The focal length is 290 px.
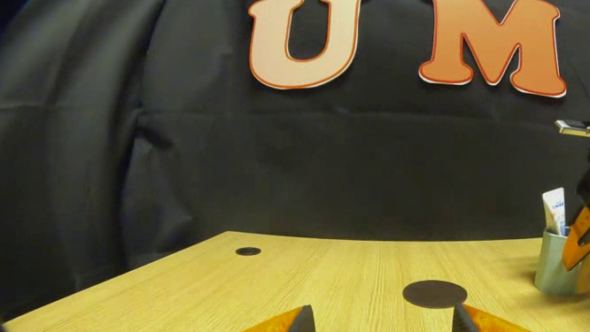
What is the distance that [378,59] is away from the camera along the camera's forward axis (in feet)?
1.93

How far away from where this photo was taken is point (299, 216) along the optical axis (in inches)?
27.29

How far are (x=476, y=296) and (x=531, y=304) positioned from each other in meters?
0.09

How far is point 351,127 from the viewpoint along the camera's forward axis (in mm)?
626

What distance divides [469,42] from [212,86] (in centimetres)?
65.5

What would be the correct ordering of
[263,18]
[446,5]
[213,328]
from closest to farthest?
[213,328]
[446,5]
[263,18]

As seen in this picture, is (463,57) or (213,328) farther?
(463,57)

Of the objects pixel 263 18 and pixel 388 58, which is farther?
pixel 263 18

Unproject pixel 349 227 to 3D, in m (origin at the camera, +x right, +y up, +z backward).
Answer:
(0.127, -0.166, -0.654)

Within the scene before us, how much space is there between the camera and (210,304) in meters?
0.36

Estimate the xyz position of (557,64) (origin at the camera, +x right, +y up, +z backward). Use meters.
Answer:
(0.600, 0.320, -0.430)

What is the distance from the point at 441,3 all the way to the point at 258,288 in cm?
78.3

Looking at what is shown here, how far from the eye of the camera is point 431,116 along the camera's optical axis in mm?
564

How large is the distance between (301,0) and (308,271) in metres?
0.72

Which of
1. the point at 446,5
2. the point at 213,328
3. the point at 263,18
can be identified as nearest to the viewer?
the point at 213,328

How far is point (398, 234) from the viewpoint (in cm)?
61.8

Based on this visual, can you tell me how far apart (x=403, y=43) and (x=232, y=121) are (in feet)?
1.53

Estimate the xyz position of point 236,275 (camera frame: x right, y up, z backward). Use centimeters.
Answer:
(-11.7, -21.4, -46.9)

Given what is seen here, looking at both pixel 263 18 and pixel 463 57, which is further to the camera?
pixel 263 18

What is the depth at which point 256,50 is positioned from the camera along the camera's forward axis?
684 millimetres

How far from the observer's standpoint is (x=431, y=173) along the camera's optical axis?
0.58 meters

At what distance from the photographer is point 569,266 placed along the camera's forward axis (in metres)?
0.22

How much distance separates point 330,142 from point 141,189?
49.7cm
